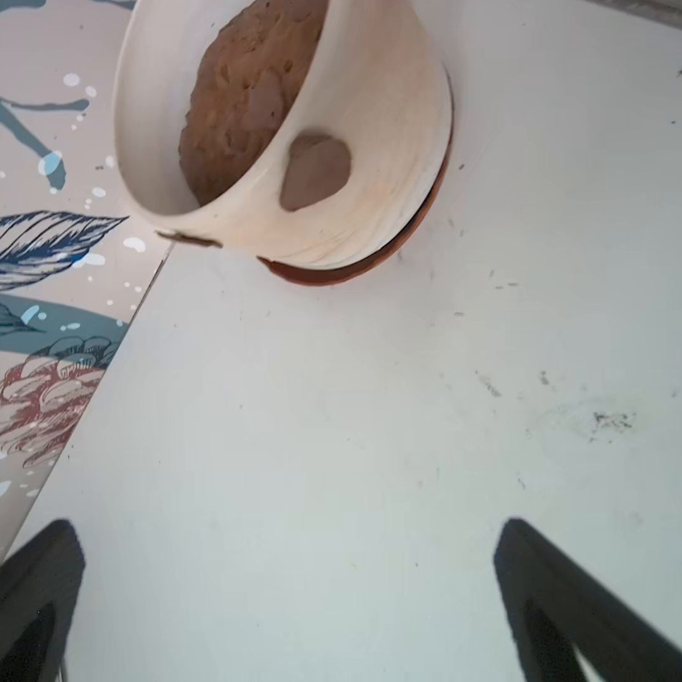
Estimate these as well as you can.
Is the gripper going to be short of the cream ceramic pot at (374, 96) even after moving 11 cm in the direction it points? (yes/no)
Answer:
yes
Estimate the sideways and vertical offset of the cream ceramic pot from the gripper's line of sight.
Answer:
Shift it 4.2 cm to the right and 7.8 cm up.
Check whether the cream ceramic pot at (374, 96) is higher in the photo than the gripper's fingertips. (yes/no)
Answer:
Yes.
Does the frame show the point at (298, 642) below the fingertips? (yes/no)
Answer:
Yes.
